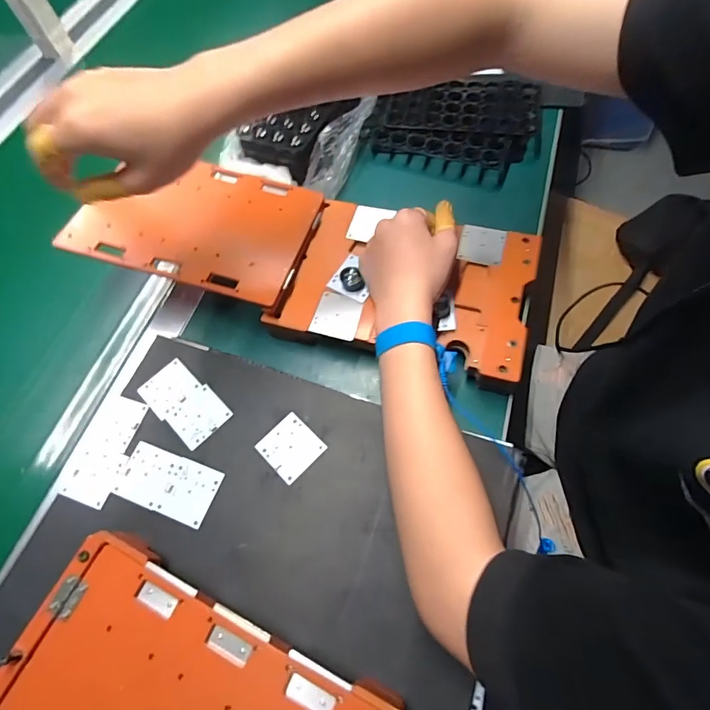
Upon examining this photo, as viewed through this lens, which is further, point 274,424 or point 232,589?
point 274,424

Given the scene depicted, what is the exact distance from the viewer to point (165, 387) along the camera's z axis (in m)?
0.396

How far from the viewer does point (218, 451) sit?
1.197 feet

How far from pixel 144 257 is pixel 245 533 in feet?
0.910

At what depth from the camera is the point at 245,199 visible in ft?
1.487

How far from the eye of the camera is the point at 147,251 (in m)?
0.411

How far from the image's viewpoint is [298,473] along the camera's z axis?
35.2cm

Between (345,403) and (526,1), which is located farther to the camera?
(345,403)

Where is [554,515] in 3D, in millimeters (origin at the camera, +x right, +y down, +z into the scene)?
(235, 189, 490)

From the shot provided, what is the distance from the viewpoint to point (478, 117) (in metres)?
0.518

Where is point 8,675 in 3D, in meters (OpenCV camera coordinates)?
(-0.222, 0.206, 0.266)

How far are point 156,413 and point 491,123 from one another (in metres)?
0.505

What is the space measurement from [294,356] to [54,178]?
239 millimetres

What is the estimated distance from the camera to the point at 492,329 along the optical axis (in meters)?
0.389

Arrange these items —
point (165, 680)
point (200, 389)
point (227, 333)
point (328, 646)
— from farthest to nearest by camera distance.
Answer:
point (227, 333) → point (200, 389) → point (328, 646) → point (165, 680)

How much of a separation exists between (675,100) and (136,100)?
1.111 feet

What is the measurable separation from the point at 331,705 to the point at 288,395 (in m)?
0.224

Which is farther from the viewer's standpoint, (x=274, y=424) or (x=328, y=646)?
(x=274, y=424)

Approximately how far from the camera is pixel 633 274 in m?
0.799

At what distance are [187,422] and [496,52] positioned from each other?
38.5 cm

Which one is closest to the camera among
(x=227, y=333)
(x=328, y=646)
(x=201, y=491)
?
(x=328, y=646)

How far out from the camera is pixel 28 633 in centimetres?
27.9

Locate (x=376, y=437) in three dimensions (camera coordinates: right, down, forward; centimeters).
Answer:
(1.9, 7.3, 37.0)
